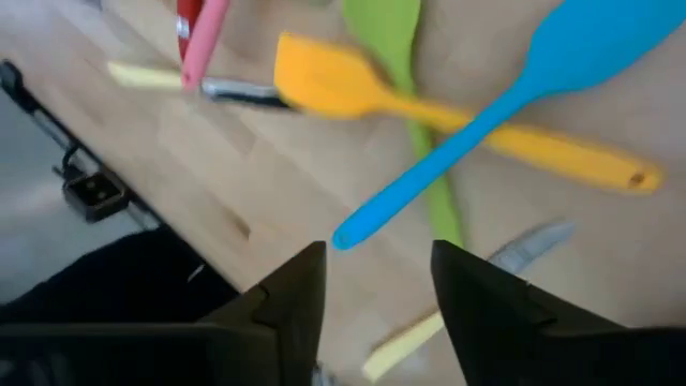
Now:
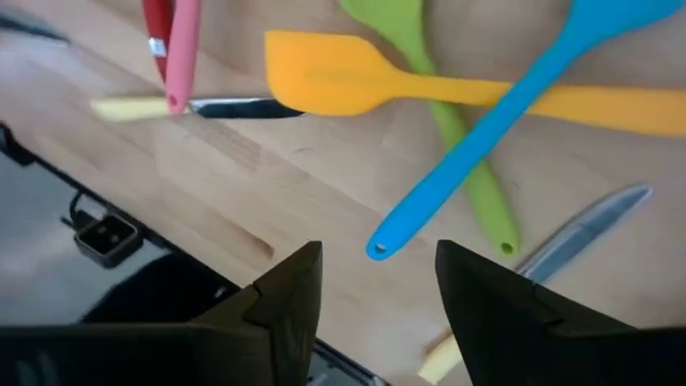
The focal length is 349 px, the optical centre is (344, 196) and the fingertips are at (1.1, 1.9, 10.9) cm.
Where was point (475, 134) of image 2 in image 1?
[438, 153]
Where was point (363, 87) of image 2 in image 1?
[354, 97]
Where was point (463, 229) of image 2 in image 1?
[418, 233]
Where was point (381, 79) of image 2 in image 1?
[370, 93]
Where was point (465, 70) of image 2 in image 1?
[439, 98]
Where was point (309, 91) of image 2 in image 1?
[308, 91]
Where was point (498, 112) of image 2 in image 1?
[460, 136]
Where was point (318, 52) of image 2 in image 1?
[322, 59]
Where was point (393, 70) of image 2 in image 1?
[381, 88]
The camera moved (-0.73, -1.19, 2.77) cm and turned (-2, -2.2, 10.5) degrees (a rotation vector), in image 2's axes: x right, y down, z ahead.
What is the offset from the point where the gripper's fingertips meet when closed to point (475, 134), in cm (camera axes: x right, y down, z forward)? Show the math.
Same point in image 1: (438, 153)
Lens distortion: small
Corrected for the turn = (438, 153) rotated by (2, 2.2, -10.5) degrees = (442, 122)
Parallax in x = 442 − 475 = -33 px
Pixels from centre = 442 − 344 = 98 px
Depth = (focal length × move right − pixels from centre × move ahead) ÷ parallax = (349 × (-0.73) − 98 × 2.77) ÷ (-33) = (-254.77 − 271.46) ÷ (-33) = -526.23 ÷ (-33) = 15.9 cm
Right of the camera = (x − centre x) × depth ÷ focal length = (475 − 344) × 15.9 ÷ 349 = 6.0 cm
Down from the camera = (y − centre y) × depth ÷ focal length = (134 − 196) × 15.9 ÷ 349 = -2.8 cm
Offset = (right, down, depth) − fingertips = (6.0, -2.8, 15.9) − (1.1, 1.9, 10.9) = (4.9, -4.7, 5.0) cm
If I closed now, would that point be between the fingertips? no
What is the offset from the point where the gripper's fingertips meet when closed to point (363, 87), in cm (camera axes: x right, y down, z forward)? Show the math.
Same point in image 1: (354, 97)
Lens distortion: small
Corrected for the turn = (354, 97) rotated by (2, 2.2, -10.5) degrees = (348, 82)
Parallax in x = 348 − 363 = -15 px
Pixels from centre = 348 − 344 = 4 px
Depth = (focal length × move right − pixels from centre × move ahead) ÷ parallax = (349 × (-0.73) − 4 × 2.77) ÷ (-15) = (-254.77 − 11.08) ÷ (-15) = -265.85 ÷ (-15) = 17.7 cm
Right of the camera = (x − centre x) × depth ÷ focal length = (363 − 344) × 17.7 ÷ 349 = 1.0 cm
Down from the camera = (y − centre y) × depth ÷ focal length = (87 − 196) × 17.7 ÷ 349 = -5.5 cm
Offset = (right, down, depth) − fingertips = (1.0, -5.5, 17.7) − (1.1, 1.9, 10.9) = (-0.1, -7.4, 6.8) cm
If I closed now, would that point be between the fingertips? no
